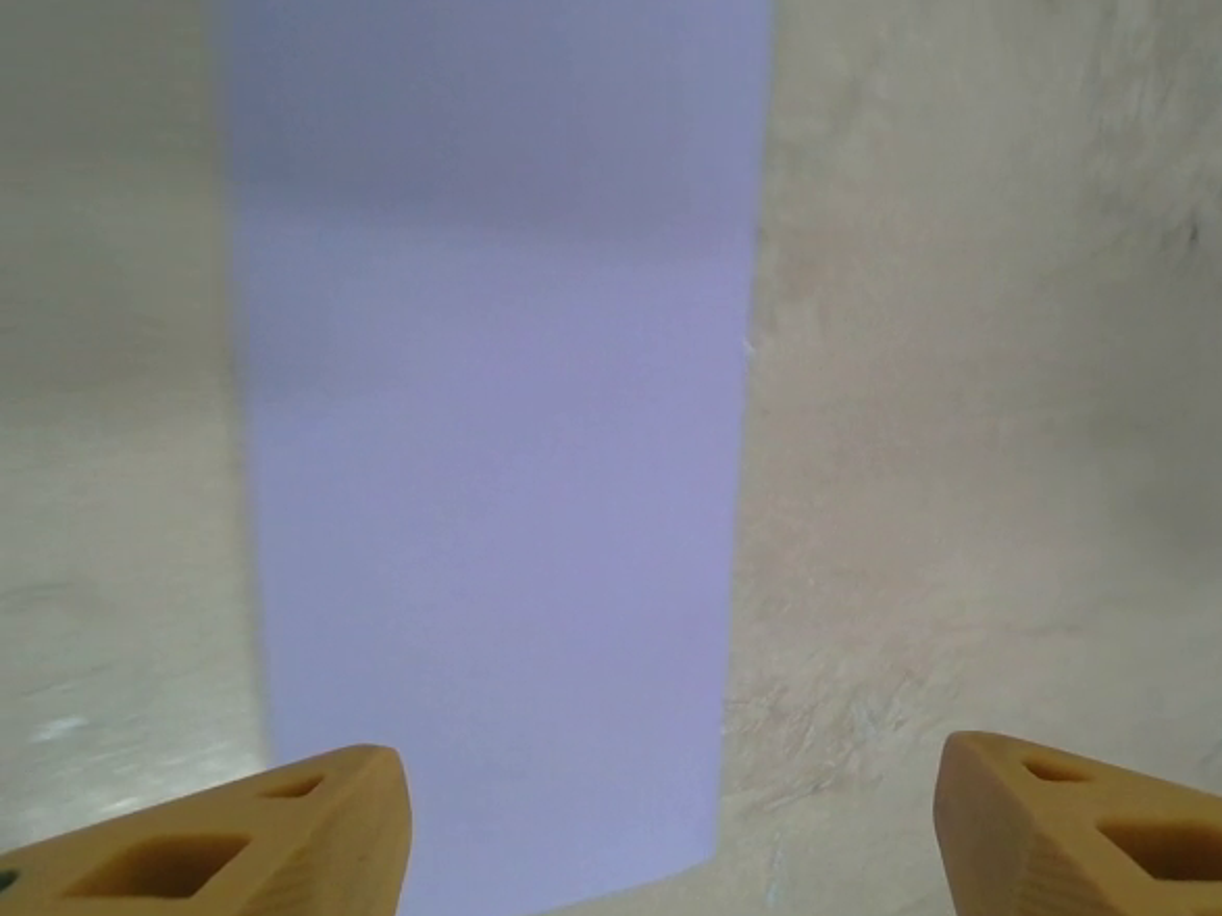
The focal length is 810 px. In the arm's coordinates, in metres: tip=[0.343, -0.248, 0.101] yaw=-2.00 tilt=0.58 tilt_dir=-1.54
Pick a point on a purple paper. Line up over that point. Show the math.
Purple paper: pixel (496, 177)
Spot straight below the gripper: (451, 567)
Error right in the image ≈ 0.012 m
Error up in the image ≈ 0.076 m
Image right, in the arm's axes = (cos(yaw), sin(yaw)) = (cos(-2.00), sin(-2.00)) = (-0.416, -0.909)
Image up, in the arm's axes = (-sin(yaw), cos(yaw)) = (0.909, -0.416)
Move = error right × image right + error up × image up = 0.012 × (-0.416, -0.909) + 0.076 × (0.909, -0.416) = (0.064, -0.043) m
Target = tip + move = (0.343, -0.248) + (0.064, -0.043) = (0.407, -0.291) m
Length of the move = √(0.064² + (-0.043)²) = 0.077 m
Lined up before the move (within 0.02 m)? 0.077 ≥ 0.02, so no
